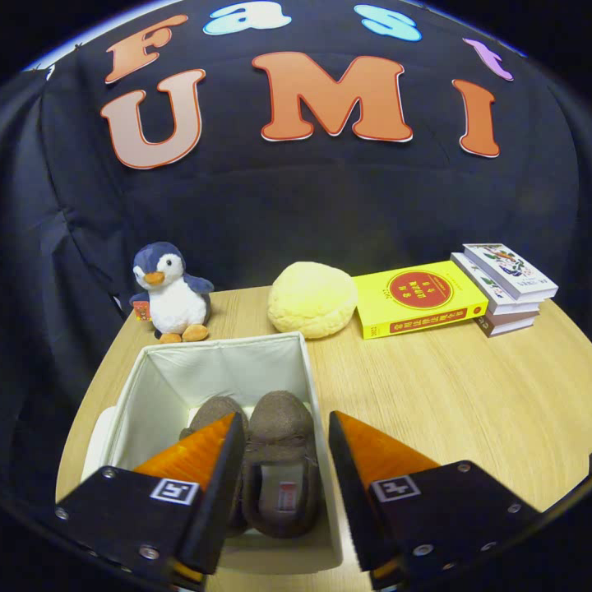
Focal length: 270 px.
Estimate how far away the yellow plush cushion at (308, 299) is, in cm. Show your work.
Real size ≈ 15.0 cm
Edge pixels: (271, 290), (353, 310)
Apparent size = √((353 - 271)² + (310 - 290)²) = 84 px
Distance from the camera = focal length × real size / apparent size = 270 × 15.0 / 84 = 48.2 cm
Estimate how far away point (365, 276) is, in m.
0.59
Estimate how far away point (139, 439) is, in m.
0.23
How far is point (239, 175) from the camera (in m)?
0.58
